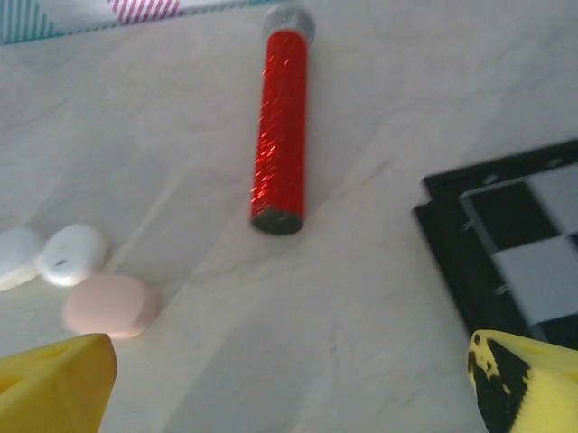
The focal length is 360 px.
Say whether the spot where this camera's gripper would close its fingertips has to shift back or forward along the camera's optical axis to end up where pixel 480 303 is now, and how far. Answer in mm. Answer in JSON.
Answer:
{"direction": "forward", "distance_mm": 94}

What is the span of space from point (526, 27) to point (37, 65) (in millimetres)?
540

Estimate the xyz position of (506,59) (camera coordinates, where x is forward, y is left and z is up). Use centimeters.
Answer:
(31.7, -20.0, 14.4)

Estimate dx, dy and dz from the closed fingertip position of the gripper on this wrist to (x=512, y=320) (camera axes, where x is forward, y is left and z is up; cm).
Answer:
(8.7, -11.5, -1.8)

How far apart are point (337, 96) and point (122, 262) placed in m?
0.235

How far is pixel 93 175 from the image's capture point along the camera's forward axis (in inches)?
12.94

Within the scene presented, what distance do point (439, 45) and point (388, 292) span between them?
0.252 meters

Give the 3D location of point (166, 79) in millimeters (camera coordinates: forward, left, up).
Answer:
(378, 126, 148)

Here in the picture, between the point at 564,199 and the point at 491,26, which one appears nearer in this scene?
the point at 564,199

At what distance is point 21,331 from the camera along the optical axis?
0.868 feet

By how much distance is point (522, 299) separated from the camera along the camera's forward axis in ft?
0.600

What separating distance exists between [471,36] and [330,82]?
144 mm

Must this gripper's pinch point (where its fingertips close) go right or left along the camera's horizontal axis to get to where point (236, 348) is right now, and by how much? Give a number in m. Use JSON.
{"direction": "left", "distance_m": 0.034}

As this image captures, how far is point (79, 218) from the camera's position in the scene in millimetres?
307

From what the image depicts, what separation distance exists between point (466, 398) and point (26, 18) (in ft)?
2.038

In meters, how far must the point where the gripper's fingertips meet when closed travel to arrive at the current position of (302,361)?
0.143

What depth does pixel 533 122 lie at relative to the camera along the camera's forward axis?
28.2 cm

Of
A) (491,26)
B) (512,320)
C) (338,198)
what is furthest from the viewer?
(491,26)

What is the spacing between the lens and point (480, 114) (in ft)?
0.963

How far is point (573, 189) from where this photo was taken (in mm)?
207

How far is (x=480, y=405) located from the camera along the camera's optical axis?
0.090 meters

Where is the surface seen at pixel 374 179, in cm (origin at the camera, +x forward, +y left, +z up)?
(27.9, -7.0, 3.0)

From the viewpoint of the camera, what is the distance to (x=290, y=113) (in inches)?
10.88

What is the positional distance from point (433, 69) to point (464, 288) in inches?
8.43

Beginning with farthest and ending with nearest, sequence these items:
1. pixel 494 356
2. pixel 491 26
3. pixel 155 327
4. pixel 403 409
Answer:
pixel 491 26, pixel 155 327, pixel 403 409, pixel 494 356

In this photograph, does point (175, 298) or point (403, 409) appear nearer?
point (403, 409)

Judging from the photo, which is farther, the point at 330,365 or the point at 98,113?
the point at 98,113
